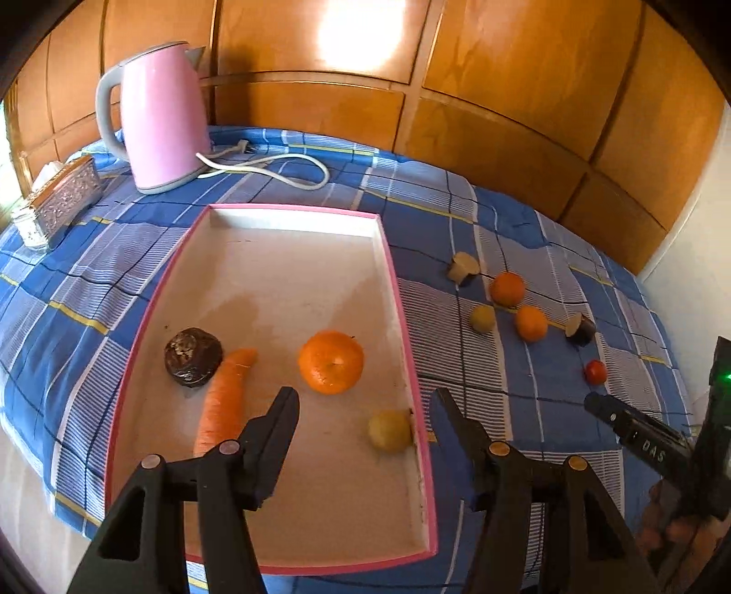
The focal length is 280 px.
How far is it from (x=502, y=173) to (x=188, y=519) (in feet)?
2.108

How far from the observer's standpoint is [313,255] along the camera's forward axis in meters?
0.267

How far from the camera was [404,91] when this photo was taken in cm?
36.4

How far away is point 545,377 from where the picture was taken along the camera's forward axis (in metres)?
0.231

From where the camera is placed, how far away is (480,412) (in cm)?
19.7

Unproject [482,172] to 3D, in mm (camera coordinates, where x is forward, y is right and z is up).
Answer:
(451, 230, 281)

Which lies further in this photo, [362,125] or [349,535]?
[362,125]

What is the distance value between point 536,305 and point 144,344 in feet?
1.305

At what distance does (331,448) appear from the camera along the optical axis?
6.42 inches

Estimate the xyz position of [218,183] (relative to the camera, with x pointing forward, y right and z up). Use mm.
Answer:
(340, -213, 199)

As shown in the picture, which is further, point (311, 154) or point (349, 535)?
point (311, 154)

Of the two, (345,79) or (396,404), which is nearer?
(396,404)

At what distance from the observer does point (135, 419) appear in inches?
5.20

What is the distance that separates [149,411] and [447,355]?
0.775ft

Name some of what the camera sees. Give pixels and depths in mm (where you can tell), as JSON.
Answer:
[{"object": "wooden panels", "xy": [347, 35]}, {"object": "checked cloth", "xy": [479, 220], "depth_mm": 381}, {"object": "orange", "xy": [331, 362], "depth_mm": 166}, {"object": "tray", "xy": [358, 285], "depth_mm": 252}]

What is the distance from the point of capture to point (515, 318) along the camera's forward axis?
0.277 metres

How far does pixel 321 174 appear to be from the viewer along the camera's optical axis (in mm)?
380

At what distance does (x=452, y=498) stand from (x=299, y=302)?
0.624ft
